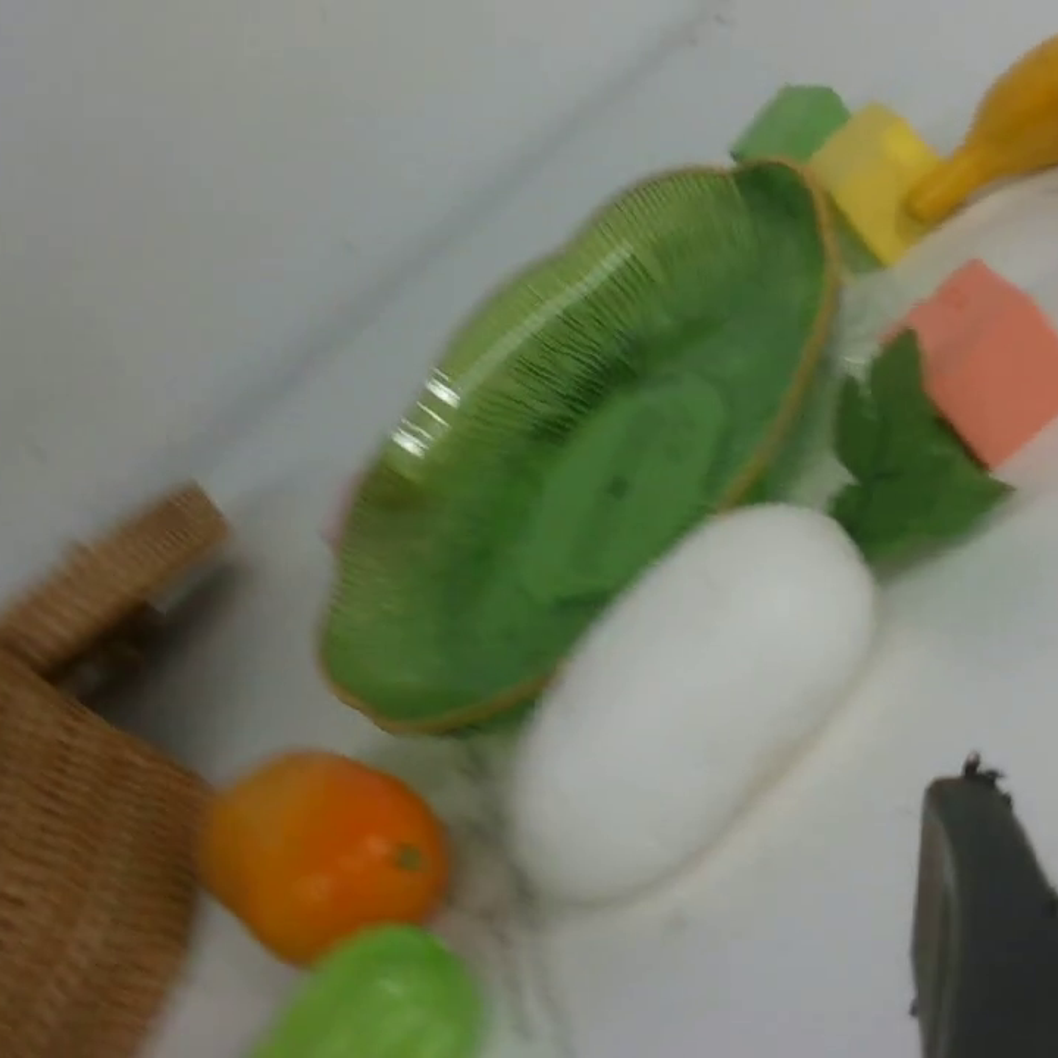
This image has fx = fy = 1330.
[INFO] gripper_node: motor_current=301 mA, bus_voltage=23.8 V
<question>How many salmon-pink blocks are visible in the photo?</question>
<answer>One block.</answer>
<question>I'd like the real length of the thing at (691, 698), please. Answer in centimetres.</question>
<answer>13.2</answer>
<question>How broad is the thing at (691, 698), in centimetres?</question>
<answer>6.3</answer>
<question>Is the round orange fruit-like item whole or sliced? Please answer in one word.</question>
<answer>Whole</answer>
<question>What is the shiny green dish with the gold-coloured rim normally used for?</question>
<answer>It is normally used for holding or serving food.</answer>
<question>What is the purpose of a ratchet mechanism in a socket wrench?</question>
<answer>It allows the handle to swing back without turning the fastener in reverse.</answer>
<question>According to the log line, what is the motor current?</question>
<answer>The motor current is 301 mA.</answer>
